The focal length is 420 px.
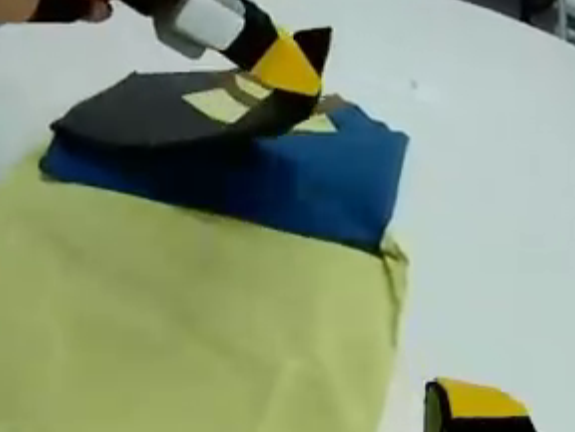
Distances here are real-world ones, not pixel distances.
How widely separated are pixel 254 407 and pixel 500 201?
30.2 cm

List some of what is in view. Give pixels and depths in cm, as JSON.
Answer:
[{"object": "dark grey sleeve", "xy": [146, 113], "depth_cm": 40.0}, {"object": "yellow long-sleeved garment", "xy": [150, 329], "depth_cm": 25.1}]

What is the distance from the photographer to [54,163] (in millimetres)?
336

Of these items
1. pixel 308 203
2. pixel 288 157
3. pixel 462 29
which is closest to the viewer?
pixel 308 203

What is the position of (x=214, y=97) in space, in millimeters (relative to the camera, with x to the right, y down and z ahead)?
(-76, -128, 437)

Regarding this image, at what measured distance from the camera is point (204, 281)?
0.923 feet

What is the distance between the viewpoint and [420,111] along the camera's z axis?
0.477m

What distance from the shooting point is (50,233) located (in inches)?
11.30

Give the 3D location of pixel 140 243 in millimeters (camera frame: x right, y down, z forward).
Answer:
(-107, 21, 295)

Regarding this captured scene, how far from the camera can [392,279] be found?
30.2 cm

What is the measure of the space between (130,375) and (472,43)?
2.473 feet

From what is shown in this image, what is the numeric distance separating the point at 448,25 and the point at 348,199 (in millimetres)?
590

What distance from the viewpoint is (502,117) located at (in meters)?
0.501

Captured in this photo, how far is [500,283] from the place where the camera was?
314 millimetres

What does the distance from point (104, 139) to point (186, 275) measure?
168 millimetres

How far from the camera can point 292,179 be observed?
357mm

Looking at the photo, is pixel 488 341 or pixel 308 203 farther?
pixel 308 203

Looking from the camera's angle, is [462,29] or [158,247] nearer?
[158,247]
